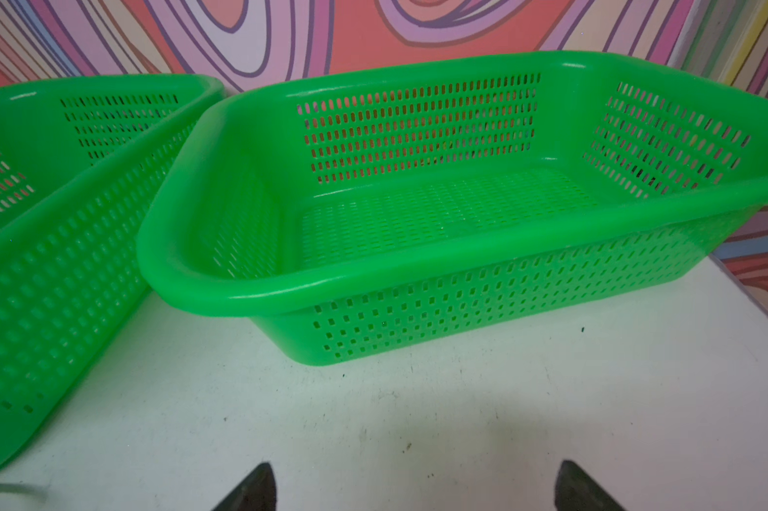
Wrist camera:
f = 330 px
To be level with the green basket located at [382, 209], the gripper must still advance 27.3 cm.
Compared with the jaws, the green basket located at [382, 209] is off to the left.
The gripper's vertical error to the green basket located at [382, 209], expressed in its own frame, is 0.9 cm up.
